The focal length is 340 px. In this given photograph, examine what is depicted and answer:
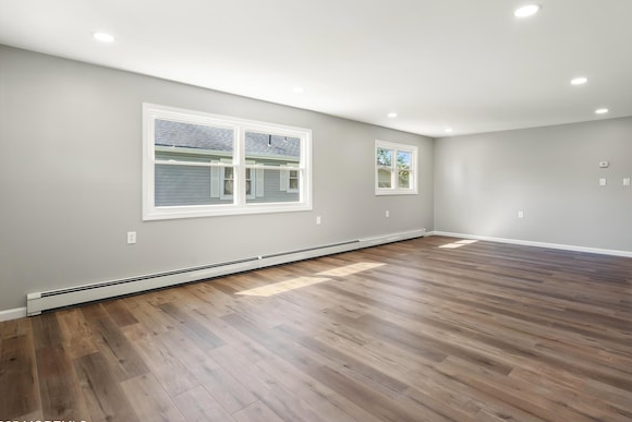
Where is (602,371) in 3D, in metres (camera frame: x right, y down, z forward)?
(1.82, 1.02, 2.06)

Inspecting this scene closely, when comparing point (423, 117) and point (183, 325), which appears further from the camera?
point (423, 117)

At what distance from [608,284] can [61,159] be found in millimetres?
6229

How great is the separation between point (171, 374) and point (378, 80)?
138 inches

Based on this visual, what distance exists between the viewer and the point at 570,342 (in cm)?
246

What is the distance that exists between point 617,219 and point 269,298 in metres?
6.19

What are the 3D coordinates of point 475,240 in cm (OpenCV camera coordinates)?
(358, 66, 737)

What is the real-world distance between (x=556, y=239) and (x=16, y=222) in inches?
319

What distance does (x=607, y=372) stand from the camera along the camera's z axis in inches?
80.4

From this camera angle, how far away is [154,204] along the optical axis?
13.0 ft

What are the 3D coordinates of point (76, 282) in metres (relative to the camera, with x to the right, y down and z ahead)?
(-2.39, 0.72, 3.44)

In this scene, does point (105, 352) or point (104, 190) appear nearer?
point (105, 352)

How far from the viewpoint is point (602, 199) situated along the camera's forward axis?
19.2 feet

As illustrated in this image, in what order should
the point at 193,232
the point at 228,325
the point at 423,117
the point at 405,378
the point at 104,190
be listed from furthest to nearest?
the point at 423,117, the point at 193,232, the point at 104,190, the point at 228,325, the point at 405,378

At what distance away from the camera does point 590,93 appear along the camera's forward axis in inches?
168

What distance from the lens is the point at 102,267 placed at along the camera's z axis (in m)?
3.59

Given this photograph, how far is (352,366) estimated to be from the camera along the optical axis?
2.17m

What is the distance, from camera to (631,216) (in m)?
5.52

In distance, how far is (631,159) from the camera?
5.54m

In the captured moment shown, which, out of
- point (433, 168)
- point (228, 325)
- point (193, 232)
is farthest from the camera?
point (433, 168)

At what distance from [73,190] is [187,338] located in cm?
200

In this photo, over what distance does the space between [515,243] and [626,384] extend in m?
5.46

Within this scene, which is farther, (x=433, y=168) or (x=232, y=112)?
(x=433, y=168)
